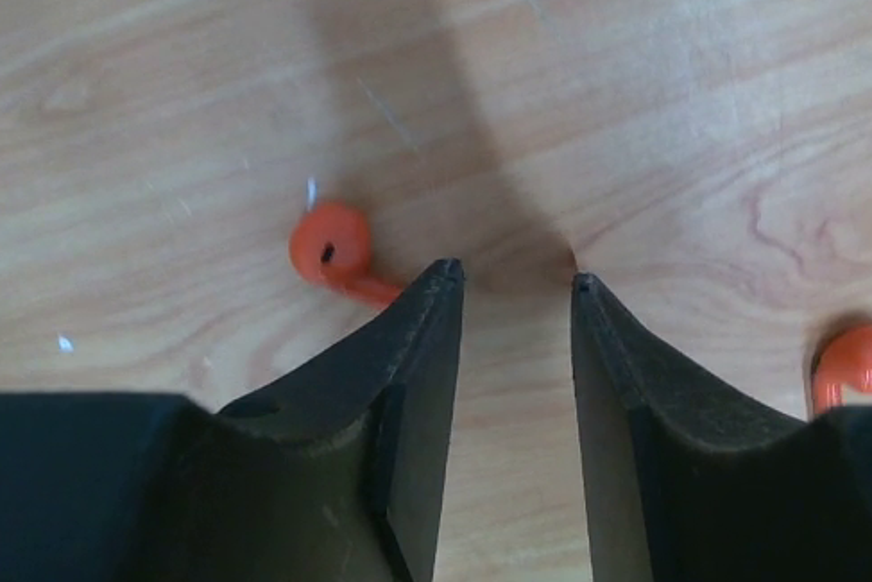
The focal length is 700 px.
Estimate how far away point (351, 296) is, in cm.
14.7
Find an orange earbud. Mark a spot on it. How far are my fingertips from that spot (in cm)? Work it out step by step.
Where the fingertips would meet: at (510, 278), depth: about 14.9 cm
Orange earbud: at (854, 359), depth: about 16.0 cm
Forward = object depth - fingertip depth = 16.0 - 14.9 = 1.1 cm
Right of the fingertips: about 7.9 cm
Down from the fingertips: about 2.0 cm
Distance = sqrt(forward^2 + right^2 + down^2) = sqrt(1.1^2 + 7.9^2 + 2.0^2) = 8.2 cm
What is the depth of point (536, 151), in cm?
14.3
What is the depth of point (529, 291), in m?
0.154
